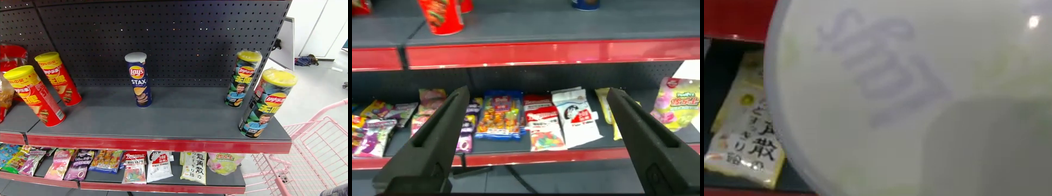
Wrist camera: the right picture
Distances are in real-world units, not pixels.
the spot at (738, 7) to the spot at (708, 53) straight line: 0.542 meters.
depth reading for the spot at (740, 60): 0.808 meters.
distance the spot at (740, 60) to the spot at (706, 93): 0.091 meters.
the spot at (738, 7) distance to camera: 0.322 meters.
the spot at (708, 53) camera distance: 0.816 meters.
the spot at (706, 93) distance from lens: 0.763 meters.
